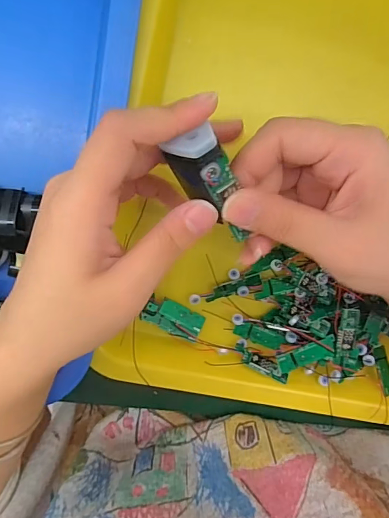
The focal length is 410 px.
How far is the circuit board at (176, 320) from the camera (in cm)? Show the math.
Edge pixels: (146, 304), (200, 332)
True span ~ 4.3 cm
Span in pixels = sqrt((200 - 146)**2 + (332 - 304)**2) = 61 px
Depth = focal length * true span / span in pixels = 410 * 4.3 / 61 = 28.9 cm
